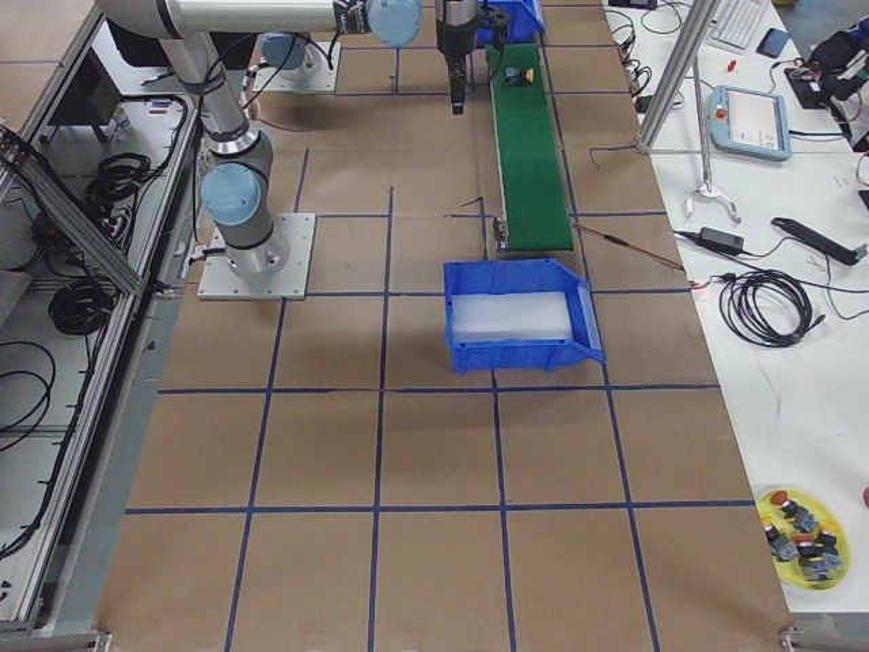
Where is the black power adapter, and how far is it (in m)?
(729, 242), 1.315 m
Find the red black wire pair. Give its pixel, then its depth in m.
(613, 239), 1.254 m
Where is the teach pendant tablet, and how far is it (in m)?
(751, 122), 1.533 m
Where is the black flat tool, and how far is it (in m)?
(831, 247), 1.311 m
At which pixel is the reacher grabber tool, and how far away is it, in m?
(706, 189), 1.425 m
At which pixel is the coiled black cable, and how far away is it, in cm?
(770, 309), 123.8 cm
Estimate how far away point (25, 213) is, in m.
2.129
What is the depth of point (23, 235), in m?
2.086
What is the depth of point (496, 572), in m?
0.889
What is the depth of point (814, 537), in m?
0.960
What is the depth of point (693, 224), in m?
1.369
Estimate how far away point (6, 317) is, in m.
1.879
